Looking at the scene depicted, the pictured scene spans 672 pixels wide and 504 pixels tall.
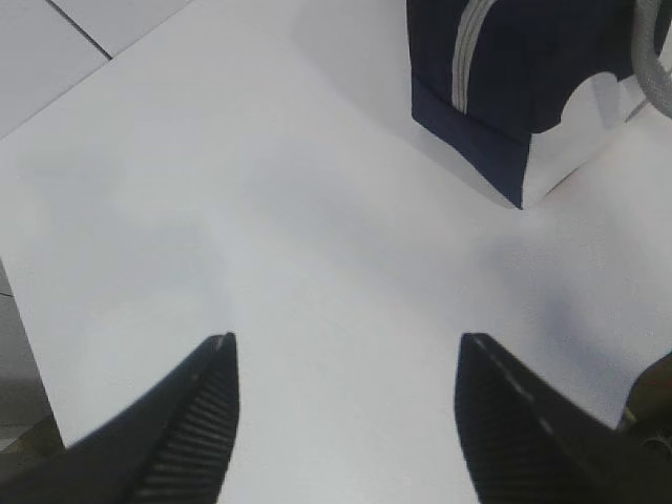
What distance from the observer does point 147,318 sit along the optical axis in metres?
0.502

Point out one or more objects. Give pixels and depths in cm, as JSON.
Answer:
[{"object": "lunch bag", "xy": [494, 95], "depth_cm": 34.0}]

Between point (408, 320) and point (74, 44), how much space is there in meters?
0.509

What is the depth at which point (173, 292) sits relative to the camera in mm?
506

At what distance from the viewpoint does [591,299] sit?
0.413 metres

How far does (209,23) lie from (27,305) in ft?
1.251

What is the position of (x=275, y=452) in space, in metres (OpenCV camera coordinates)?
(-0.053, 0.178, 0.428)

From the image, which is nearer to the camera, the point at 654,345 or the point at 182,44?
the point at 654,345

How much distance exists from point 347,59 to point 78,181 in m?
0.333

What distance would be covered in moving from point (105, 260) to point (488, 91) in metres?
0.412

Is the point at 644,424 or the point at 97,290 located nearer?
the point at 644,424

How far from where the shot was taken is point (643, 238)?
421 mm

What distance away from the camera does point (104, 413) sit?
1.561 feet

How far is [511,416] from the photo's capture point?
0.085 m

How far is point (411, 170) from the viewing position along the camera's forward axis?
1.622 feet

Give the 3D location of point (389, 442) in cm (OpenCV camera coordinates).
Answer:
(4.0, 16.3, 41.1)

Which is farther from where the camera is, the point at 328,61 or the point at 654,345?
the point at 328,61

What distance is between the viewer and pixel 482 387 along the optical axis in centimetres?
9.8
